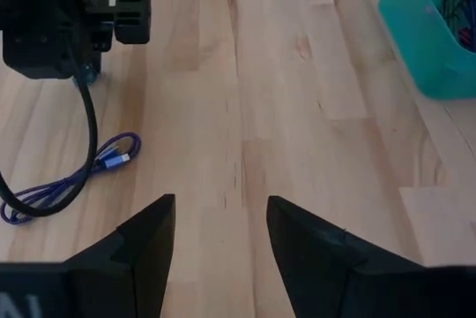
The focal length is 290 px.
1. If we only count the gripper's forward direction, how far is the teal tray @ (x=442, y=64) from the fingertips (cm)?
18.7 cm
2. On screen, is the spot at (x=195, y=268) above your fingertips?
no
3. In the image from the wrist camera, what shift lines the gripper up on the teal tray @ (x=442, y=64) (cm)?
21.8 cm right, 5.0 cm up
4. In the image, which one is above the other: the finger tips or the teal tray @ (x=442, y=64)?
the teal tray @ (x=442, y=64)
